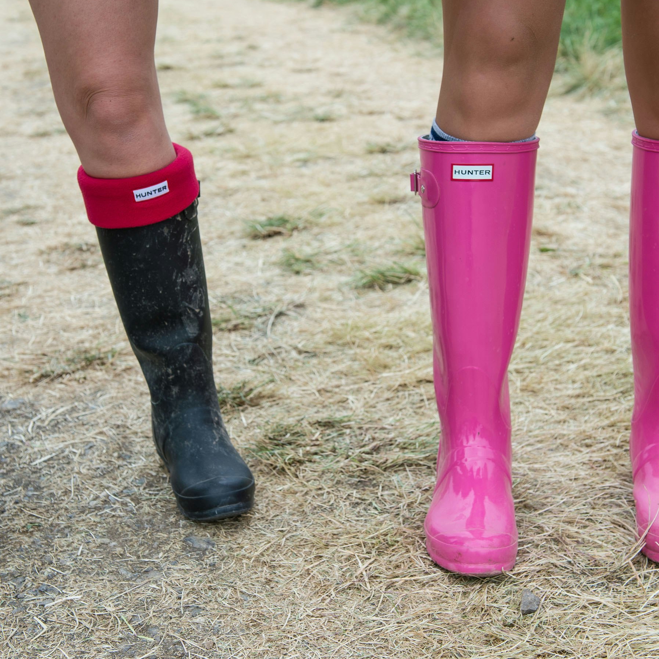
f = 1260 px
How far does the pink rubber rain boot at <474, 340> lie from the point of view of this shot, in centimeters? About 117.7cm.
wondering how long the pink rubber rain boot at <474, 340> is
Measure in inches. About 15.6in.
